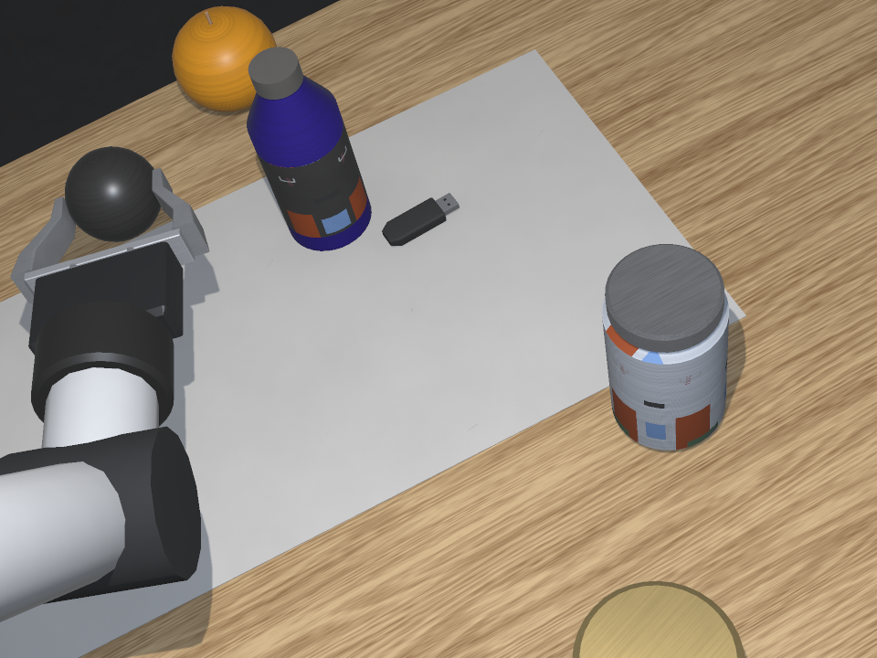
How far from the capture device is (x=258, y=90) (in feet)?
2.49

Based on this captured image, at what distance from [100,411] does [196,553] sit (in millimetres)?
83

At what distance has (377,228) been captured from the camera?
2.829ft

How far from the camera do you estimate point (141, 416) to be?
0.63m

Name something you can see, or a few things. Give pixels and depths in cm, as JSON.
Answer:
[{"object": "plug", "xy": [418, 219], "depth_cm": 84.9}, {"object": "jar", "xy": [666, 345], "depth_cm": 64.5}]

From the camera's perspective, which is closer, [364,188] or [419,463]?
[419,463]

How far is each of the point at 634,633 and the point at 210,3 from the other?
77.84 inches

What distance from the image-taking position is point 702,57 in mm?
899

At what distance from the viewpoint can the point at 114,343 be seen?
2.110 feet

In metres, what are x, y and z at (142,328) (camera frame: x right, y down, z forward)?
(-0.151, 0.000, 0.660)

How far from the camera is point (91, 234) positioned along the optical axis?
76.4 centimetres

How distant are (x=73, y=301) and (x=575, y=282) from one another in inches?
12.03

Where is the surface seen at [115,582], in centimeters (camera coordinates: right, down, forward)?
(-14.7, 11.6, 59.0)

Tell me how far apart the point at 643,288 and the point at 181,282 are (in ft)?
0.83

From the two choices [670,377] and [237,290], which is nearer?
[670,377]

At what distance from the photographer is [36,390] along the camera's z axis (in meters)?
0.65

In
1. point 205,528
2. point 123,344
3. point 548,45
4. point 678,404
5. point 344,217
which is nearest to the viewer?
point 123,344

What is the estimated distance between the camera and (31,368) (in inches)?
33.27
